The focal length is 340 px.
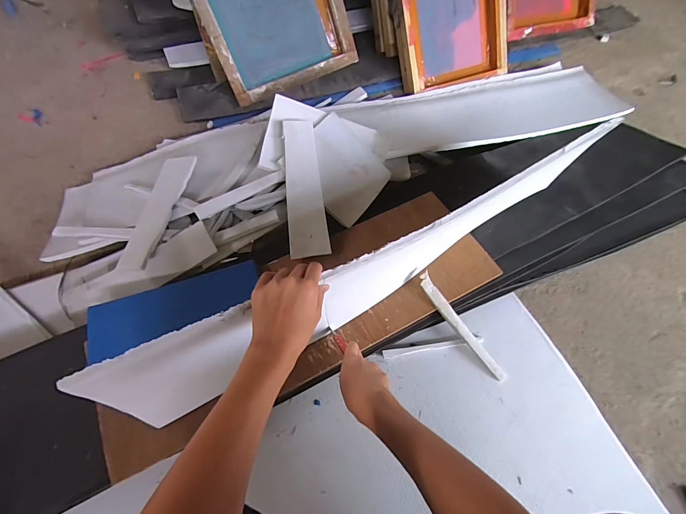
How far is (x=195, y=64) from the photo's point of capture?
1026 mm

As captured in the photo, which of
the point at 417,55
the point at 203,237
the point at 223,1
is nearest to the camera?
the point at 203,237

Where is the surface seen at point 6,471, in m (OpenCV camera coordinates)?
(-0.469, 0.299, 0.473)

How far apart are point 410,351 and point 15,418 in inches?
24.69

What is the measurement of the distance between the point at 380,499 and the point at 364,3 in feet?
4.112

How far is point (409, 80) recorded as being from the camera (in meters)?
0.974

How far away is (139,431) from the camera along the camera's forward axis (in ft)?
1.634

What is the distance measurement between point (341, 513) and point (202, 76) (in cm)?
112.0

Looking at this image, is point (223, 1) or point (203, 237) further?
point (223, 1)

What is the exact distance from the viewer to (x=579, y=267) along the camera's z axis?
764mm

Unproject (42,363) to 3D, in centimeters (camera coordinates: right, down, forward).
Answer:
(-47.9, 17.0, 54.2)

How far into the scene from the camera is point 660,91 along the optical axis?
1.086 m

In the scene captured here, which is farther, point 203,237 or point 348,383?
point 203,237

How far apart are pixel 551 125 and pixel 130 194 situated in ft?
3.532

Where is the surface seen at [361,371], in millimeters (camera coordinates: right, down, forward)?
(25, 153, 453)

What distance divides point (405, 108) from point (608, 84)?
716 millimetres

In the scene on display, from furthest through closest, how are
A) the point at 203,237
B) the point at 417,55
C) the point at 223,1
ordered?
the point at 417,55 > the point at 223,1 > the point at 203,237

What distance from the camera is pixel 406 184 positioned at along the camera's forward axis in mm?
746

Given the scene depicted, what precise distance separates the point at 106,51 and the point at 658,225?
162.1 centimetres

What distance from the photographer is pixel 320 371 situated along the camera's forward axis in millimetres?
552

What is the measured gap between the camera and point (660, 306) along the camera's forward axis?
731mm

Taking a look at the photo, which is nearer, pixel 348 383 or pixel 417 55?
pixel 348 383

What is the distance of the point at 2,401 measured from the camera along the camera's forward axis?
0.513 meters
